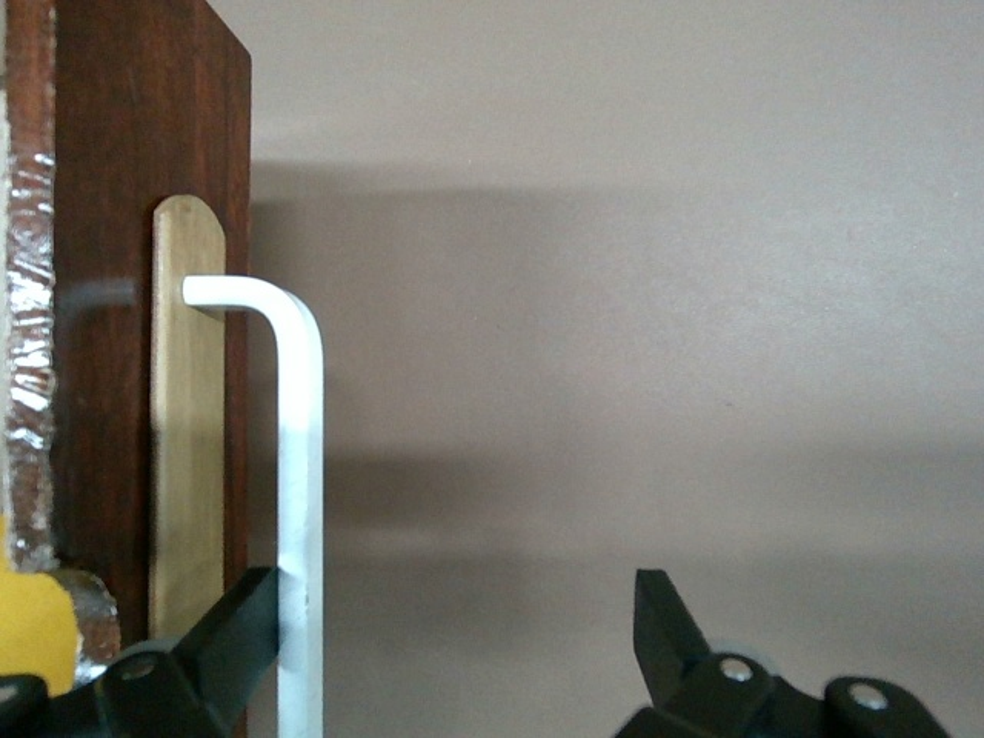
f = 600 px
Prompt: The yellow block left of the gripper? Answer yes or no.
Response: yes

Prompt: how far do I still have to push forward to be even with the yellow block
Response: 0.015 m

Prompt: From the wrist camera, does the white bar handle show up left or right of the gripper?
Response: left

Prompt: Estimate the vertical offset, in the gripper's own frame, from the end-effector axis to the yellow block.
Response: 0.018 m down

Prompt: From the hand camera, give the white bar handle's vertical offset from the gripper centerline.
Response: 0.084 m up

